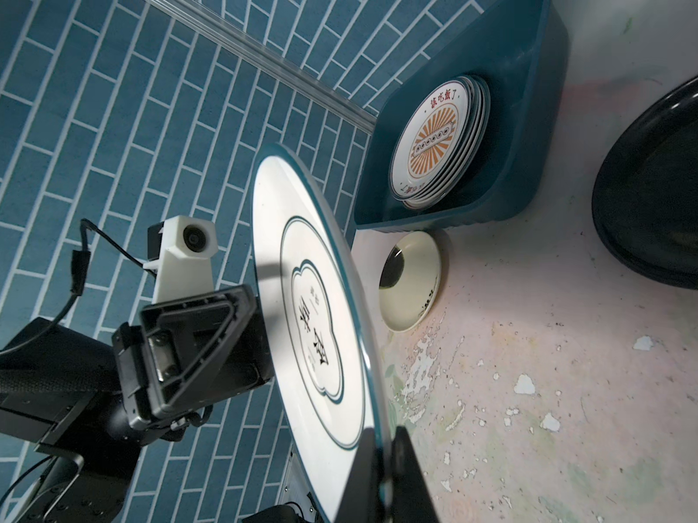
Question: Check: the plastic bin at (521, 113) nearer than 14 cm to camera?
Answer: No

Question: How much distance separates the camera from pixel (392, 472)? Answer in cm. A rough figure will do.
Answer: Roughly 7 cm from the viewpoint.

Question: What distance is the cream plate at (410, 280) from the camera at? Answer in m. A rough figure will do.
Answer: Roughly 0.46 m from the viewpoint.

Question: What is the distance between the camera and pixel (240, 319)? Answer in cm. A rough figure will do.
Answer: Pixel (240, 319) sits about 18 cm away.

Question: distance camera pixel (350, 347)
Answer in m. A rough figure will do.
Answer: Roughly 0.14 m.

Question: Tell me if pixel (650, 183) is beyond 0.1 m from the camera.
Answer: Yes

